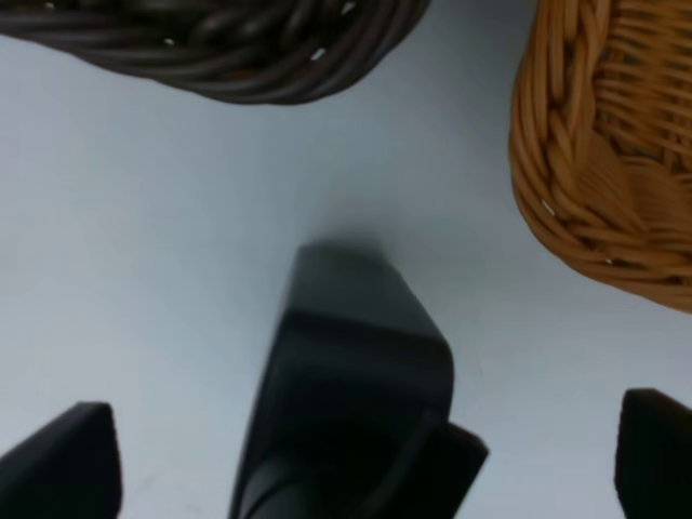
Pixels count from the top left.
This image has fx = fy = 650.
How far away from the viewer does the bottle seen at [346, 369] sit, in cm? About 12.1 centimeters.
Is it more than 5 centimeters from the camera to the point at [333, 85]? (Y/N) Y.
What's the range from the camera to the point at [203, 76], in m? About 0.117 meters.
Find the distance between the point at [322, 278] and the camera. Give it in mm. About 165 millimeters.
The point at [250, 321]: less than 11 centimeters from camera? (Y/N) N.
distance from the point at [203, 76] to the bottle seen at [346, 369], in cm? About 5.9 centimeters.
